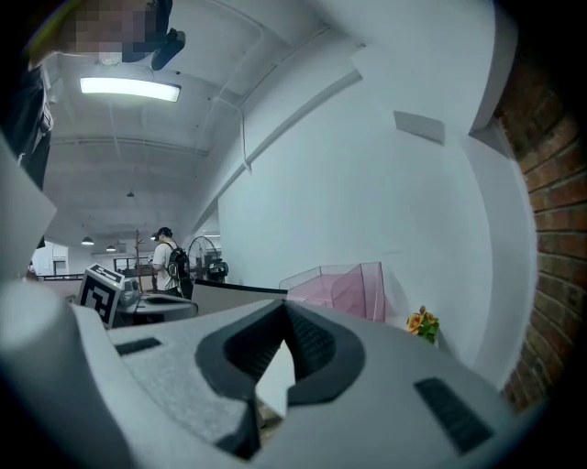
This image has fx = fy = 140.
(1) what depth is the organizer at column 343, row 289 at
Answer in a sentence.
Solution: It's about 0.41 m away.
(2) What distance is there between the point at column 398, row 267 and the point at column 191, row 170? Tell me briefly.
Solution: Around 4.05 m, point to point.
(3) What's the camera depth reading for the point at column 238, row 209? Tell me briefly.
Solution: Roughly 1.53 m.
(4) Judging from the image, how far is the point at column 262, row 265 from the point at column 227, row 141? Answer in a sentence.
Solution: It's about 1.80 m.
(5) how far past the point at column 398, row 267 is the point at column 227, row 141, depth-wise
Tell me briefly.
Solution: By about 1.17 m.
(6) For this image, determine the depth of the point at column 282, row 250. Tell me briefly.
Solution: Estimated at 1.02 m.
